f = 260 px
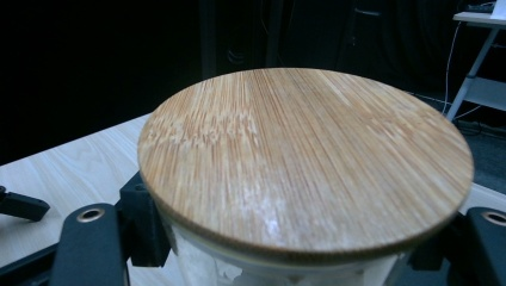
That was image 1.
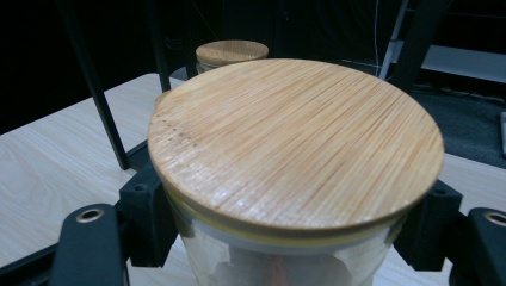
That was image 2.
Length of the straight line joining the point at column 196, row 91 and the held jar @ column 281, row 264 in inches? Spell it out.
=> two inches
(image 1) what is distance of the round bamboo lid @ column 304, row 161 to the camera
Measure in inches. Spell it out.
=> three inches
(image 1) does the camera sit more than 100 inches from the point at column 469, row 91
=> no
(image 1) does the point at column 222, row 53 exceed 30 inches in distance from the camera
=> yes
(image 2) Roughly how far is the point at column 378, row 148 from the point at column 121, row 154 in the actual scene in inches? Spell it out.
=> fourteen inches
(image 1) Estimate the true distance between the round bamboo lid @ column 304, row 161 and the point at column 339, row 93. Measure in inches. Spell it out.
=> two inches
